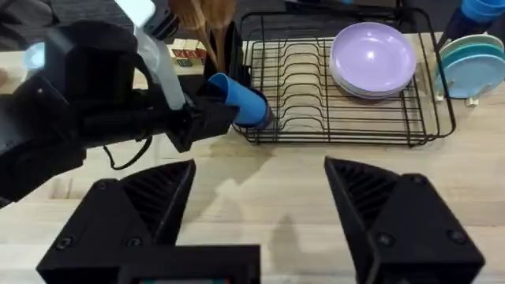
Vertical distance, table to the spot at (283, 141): 0.000 metres
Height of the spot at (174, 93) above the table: 0.316 metres
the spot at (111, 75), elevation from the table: 0.363 metres
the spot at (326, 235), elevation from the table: 0.000 metres
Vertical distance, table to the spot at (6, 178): 0.349 metres
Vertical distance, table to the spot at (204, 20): 0.178 metres
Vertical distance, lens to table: 0.579 metres
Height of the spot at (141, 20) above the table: 0.404 metres
